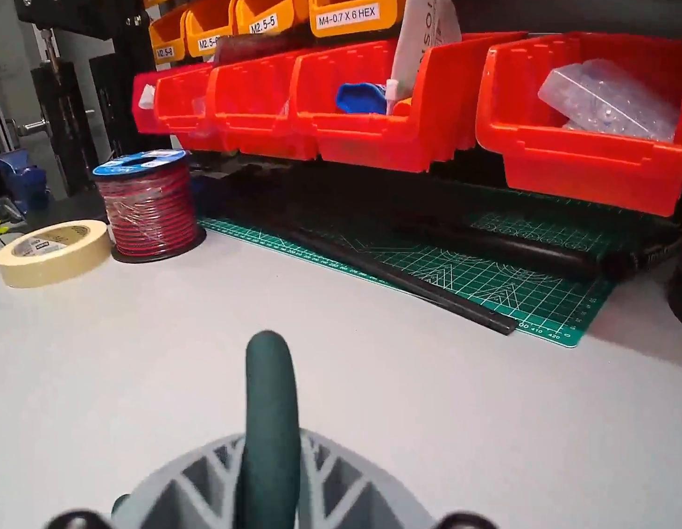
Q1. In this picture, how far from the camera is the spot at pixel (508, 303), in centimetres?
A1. 30.4 centimetres

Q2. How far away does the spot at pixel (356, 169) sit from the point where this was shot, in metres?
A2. 0.616 metres

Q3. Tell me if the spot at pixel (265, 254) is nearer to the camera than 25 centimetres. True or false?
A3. false

